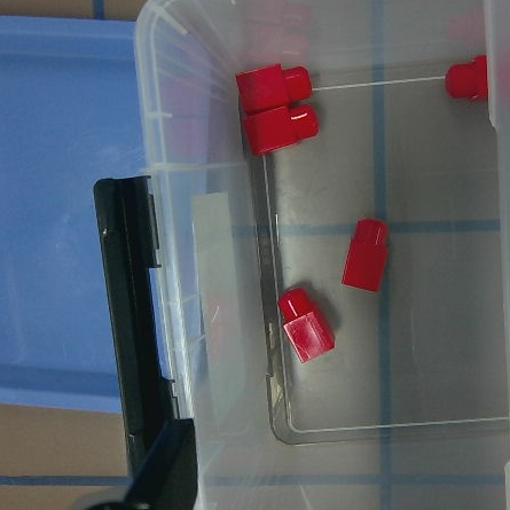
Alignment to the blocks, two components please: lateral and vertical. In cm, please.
Move 2.7 cm to the right and 1.2 cm up.

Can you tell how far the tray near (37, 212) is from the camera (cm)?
I'd estimate 47.7 cm.

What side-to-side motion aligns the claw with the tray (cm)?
My estimate is 26.3 cm to the left.

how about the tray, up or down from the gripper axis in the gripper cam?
Camera frame says up.

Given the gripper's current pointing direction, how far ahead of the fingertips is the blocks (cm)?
I'd say 27.2 cm.

